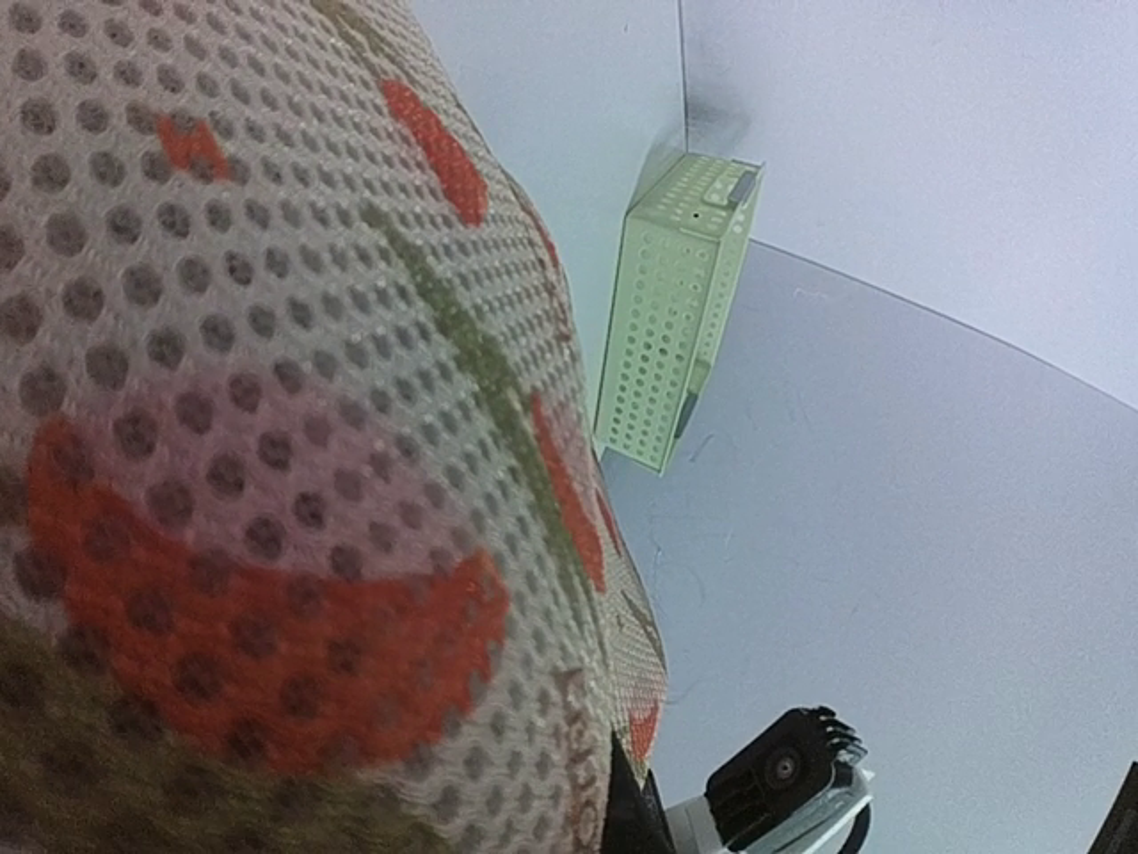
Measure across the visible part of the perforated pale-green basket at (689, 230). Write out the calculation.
Real span ≈ 30.9 cm
Edges: (634, 457), (703, 157)
Span in pixels = sqrt((703 - 634)^2 + (457 - 157)^2) = 308 px
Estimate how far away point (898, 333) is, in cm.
73.9
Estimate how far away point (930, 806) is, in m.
0.591
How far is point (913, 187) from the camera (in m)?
0.532
